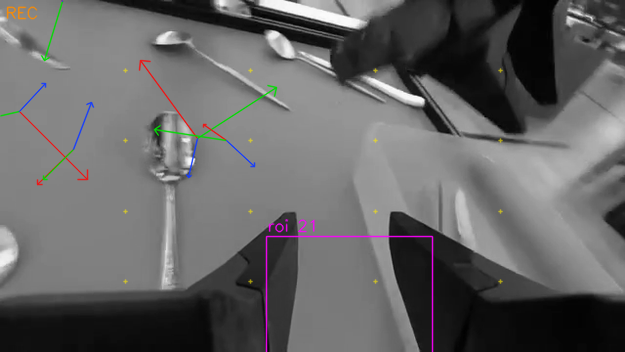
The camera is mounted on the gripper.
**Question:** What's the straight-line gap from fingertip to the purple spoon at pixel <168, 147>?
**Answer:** 0.216 metres

